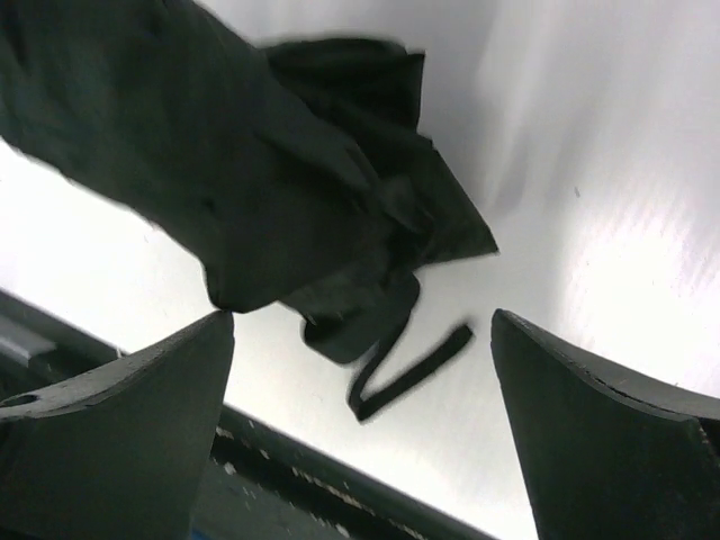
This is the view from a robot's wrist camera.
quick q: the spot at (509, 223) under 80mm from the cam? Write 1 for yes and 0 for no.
0

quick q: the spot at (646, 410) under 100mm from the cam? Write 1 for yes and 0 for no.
1

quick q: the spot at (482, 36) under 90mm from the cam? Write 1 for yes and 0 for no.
0

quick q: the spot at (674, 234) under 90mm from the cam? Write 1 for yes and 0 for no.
0

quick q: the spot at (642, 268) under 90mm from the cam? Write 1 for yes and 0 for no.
0

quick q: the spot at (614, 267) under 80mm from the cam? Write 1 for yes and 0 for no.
0

